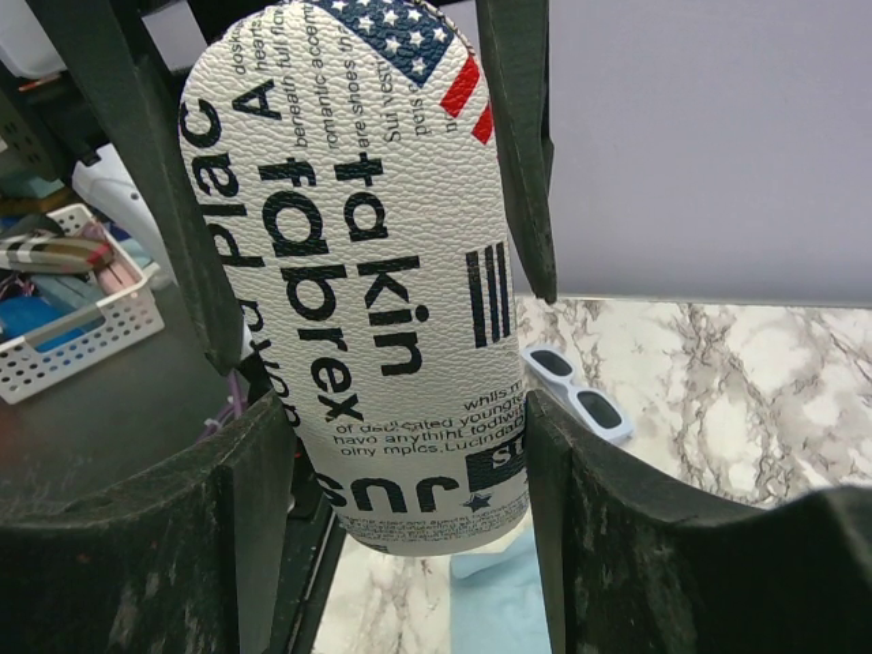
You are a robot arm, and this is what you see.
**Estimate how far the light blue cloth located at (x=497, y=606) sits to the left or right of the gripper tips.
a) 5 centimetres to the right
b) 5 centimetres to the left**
a)

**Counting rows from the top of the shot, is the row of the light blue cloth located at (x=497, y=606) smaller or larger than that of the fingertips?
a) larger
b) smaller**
a)

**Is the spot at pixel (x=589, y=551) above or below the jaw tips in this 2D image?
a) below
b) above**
a)

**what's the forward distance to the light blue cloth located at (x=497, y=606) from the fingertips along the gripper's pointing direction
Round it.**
2 centimetres

